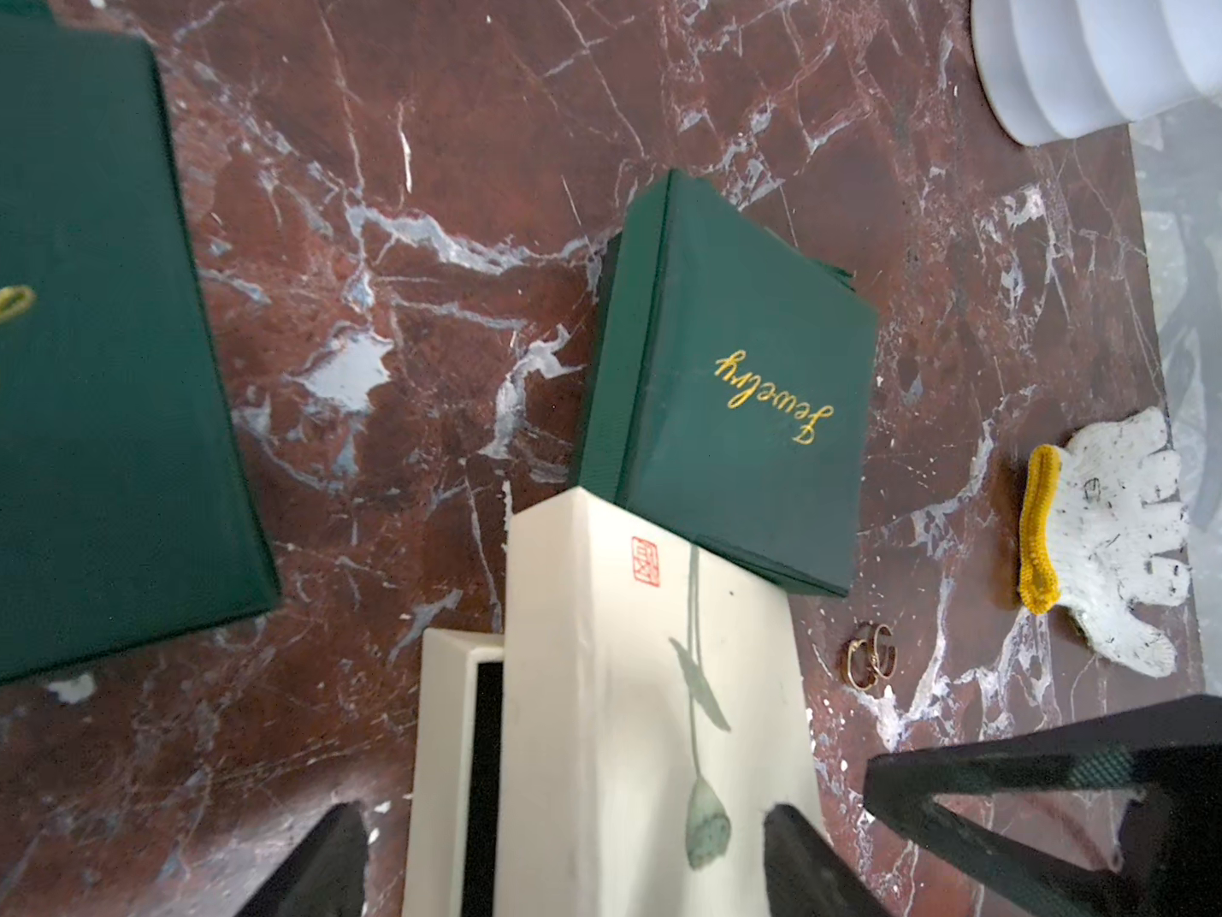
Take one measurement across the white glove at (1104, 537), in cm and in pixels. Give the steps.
True size: about 12.7 cm
Edges: (1103, 655), (1106, 423)
Size in pixels = sqrt((1106 - 1103)^2 + (655 - 423)^2) = 232 px
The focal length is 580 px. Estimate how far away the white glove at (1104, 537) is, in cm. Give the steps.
Distance = focal length * true size / size in pixels = 580 * 12.7 / 232 = 31.8 cm
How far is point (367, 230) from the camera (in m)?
0.137
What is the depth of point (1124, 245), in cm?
39.3
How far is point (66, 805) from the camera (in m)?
0.105
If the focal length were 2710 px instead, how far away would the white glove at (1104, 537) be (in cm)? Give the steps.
Distance = focal length * true size / size in pixels = 2710 * 12.7 / 232 = 148.3 cm
